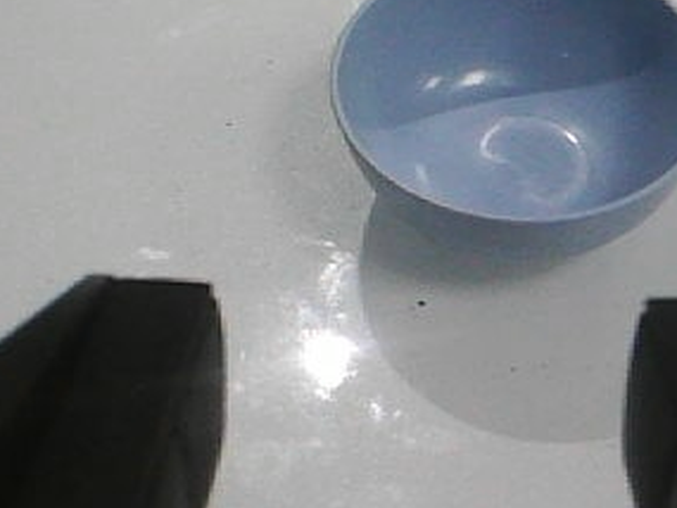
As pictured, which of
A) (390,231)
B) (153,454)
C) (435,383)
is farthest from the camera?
(390,231)

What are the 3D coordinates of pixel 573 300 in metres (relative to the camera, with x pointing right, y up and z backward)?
(0.082, -0.016, -0.408)

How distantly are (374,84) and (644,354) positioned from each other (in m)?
0.337

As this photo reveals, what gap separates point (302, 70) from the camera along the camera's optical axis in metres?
0.486

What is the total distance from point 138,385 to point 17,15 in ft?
1.484

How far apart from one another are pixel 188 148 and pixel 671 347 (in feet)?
1.238

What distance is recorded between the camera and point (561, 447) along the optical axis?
1.234 ft

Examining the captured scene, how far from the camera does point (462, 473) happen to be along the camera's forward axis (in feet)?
1.230

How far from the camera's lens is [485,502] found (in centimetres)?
36.8

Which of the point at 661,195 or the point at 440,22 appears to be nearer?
the point at 661,195

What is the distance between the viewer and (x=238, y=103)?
478mm

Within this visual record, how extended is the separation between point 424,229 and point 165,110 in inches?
5.51

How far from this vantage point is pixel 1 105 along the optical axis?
1.599 ft

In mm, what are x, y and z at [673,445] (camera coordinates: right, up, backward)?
(27, -15, -94)

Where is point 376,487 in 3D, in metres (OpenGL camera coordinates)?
(0.012, -0.072, -0.375)

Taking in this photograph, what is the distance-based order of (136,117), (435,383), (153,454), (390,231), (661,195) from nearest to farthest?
(153,454)
(661,195)
(435,383)
(390,231)
(136,117)

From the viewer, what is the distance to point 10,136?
47.7 centimetres

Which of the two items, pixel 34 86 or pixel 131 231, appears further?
pixel 34 86

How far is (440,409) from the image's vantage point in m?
0.388

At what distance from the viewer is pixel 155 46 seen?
0.501 metres

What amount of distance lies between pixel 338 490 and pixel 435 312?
0.071 meters

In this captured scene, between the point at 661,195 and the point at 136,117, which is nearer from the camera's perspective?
the point at 661,195

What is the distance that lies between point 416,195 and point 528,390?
7.6 cm
